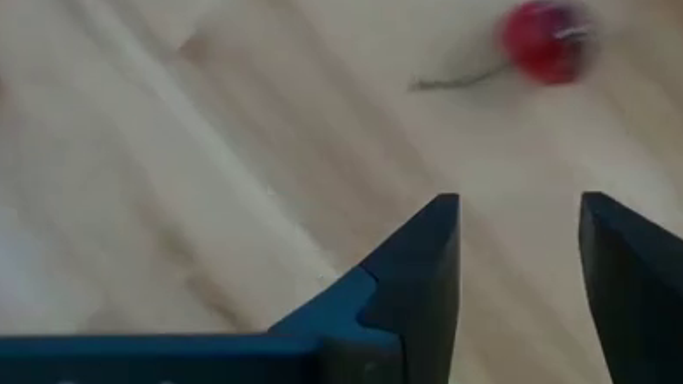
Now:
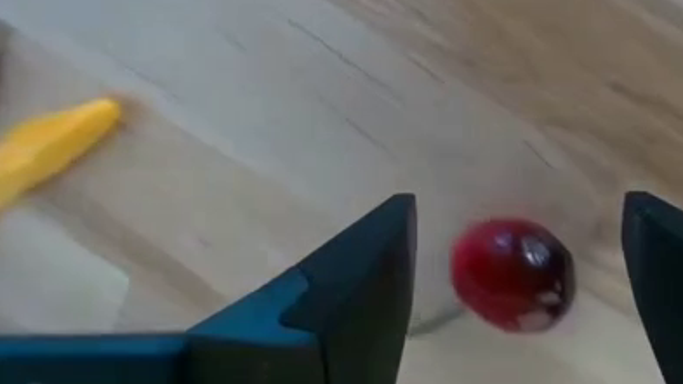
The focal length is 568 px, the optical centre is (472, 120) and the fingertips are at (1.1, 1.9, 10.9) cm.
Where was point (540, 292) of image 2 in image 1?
[561, 59]
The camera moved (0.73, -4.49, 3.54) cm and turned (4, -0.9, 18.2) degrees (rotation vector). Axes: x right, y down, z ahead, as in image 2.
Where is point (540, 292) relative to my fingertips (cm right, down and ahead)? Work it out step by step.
In image 1: (561, 59)
Lens distortion: small
Corrected for the turn = (561, 59) rotated by (-4, 0.9, -18.2) degrees = (552, 72)
Shift in y = 72 - 292 = -220 px
Pixels from centre = 72 - 120 = -48 px
Depth = (focal length · move down - pixels from centre · move ahead) / shift = (568 · (-4.49) - (-48) · 3.54) / (-220) = (-2550.32 - (-169.92)) / (-220) = -2380.4 / (-220) = 10.8 cm
Right of the camera = (x - centre x) · depth / focal length = (540 - 472) · 10.8 / 568 = 1.3 cm
Down from the camera = (y - centre y) · depth / focal length = (292 - 120) · 10.8 / 568 = 3.3 cm
From the fingertips = (right, down, depth) - fingertips = (1.3, 3.3, 10.8) - (1.1, 1.9, 10.9) = (0.2, 1.4, -0.1) cm
Between the fingers? maybe
